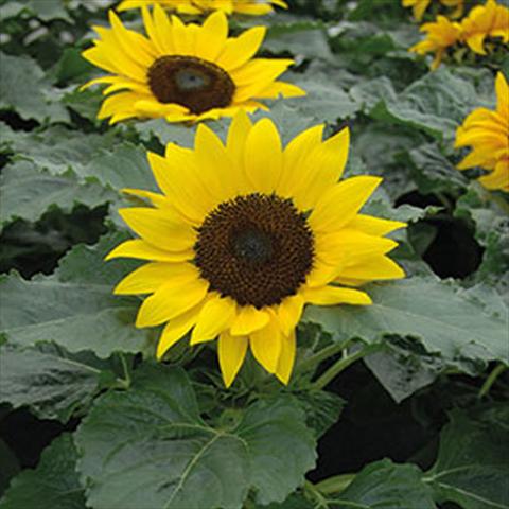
Along its longest axis, the yellow petal at 147,252 measures 41 millimeters.
A grasp on the brown flower center at 255,249 requires a jaw opening of about 57 millimeters.
Measured along its longest side, the sunflower petal at 171,301 is about 38 millimeters.
To fit around the sunflower petal at 171,301, the fingers should spread 16 millimeters.
Width-wise, the green stem at 344,365 comes in at 6 millimeters.
